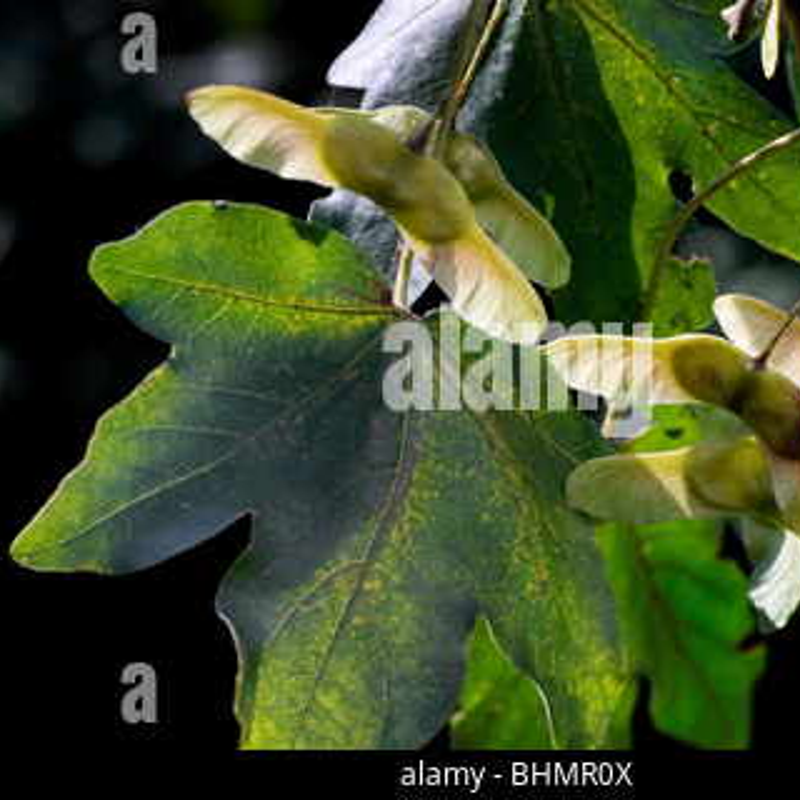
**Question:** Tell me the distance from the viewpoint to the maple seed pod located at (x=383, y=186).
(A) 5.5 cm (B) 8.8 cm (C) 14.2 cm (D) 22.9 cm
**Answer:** D

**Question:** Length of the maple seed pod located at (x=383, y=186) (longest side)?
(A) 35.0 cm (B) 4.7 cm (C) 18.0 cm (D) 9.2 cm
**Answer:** B

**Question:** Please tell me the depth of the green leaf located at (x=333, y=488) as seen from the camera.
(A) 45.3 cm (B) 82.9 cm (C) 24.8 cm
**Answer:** C

